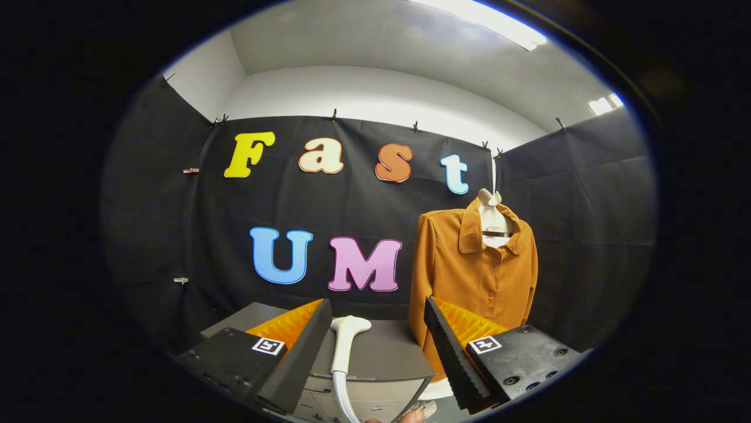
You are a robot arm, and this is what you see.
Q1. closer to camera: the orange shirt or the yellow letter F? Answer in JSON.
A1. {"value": "orange shirt"}

